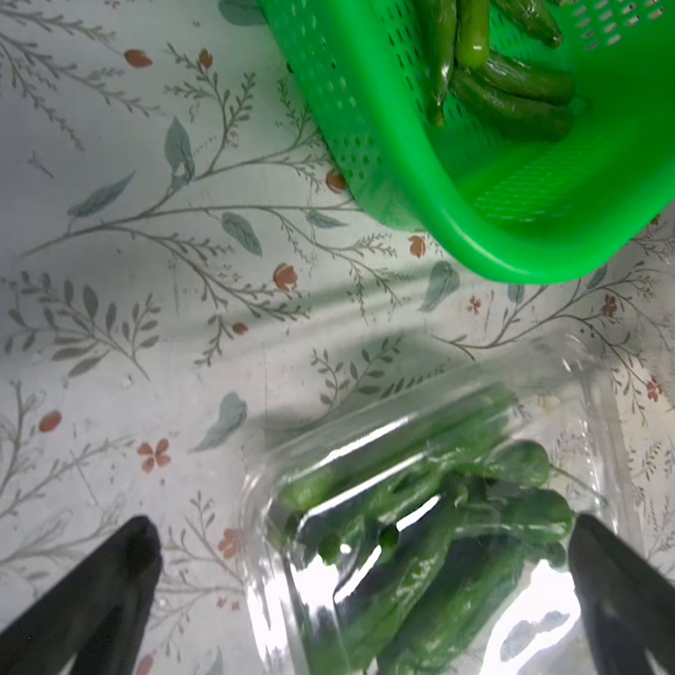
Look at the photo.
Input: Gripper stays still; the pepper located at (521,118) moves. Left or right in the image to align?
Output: left
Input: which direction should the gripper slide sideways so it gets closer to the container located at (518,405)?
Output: right
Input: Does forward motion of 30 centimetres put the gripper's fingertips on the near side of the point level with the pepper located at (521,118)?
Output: no
